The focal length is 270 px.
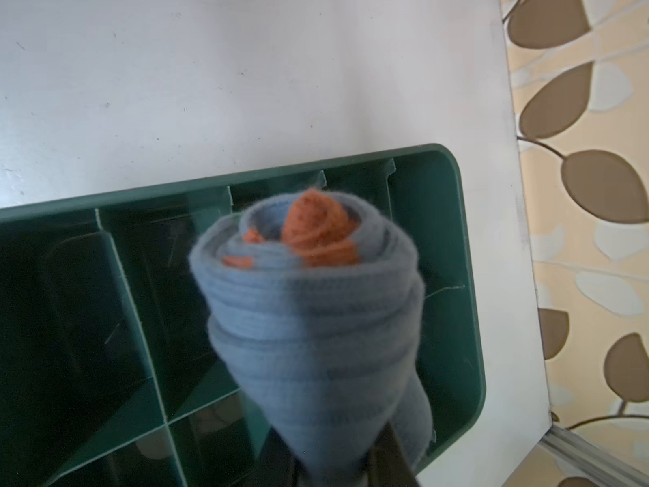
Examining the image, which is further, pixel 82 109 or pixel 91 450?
pixel 82 109

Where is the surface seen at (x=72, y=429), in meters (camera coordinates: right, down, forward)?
(-0.152, 0.104, 0.169)

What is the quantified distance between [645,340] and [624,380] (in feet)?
0.242

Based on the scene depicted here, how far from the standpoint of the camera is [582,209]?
1.257ft

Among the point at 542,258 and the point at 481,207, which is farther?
the point at 542,258

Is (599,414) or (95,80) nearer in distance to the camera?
(95,80)

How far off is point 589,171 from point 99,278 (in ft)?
1.827

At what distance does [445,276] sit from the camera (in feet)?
0.828

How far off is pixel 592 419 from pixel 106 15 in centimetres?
77.7

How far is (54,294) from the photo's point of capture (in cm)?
18.2

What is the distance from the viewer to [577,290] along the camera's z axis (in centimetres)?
41.8

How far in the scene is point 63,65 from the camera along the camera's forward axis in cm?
17.7

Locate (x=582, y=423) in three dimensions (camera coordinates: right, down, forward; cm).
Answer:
(44.6, 29.2, 47.2)

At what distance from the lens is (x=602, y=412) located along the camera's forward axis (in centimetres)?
43.8

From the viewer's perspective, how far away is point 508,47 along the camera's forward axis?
1.313ft

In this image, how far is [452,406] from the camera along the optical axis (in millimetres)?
266

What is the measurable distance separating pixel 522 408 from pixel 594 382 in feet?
0.402

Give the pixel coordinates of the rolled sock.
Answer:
(309, 321)
